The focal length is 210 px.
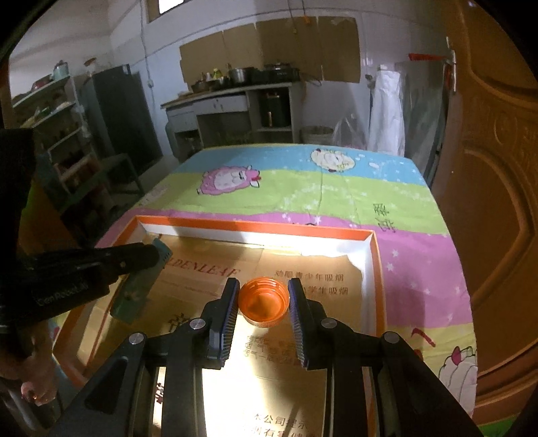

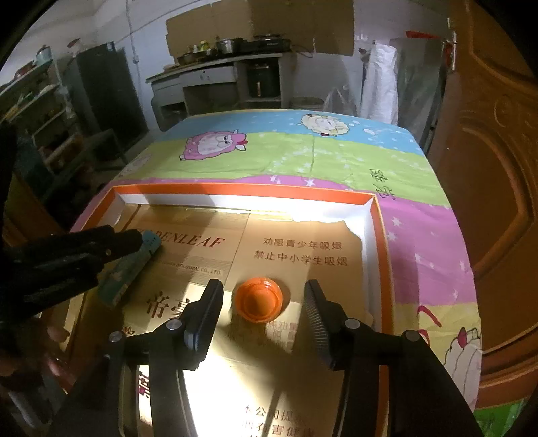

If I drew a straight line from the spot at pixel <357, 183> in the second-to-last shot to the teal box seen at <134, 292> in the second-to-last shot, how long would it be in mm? 327mm
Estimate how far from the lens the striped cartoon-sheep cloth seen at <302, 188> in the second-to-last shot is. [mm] 305mm
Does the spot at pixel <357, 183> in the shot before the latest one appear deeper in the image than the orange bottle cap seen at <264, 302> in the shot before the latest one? yes
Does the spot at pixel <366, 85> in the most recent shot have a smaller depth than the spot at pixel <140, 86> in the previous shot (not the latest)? yes
